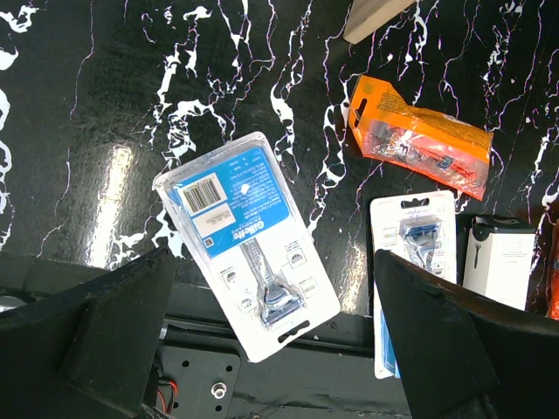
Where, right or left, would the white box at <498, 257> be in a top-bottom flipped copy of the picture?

right

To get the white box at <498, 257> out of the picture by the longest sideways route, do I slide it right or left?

left

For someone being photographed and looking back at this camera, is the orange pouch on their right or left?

left

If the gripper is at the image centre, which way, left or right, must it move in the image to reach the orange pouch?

right

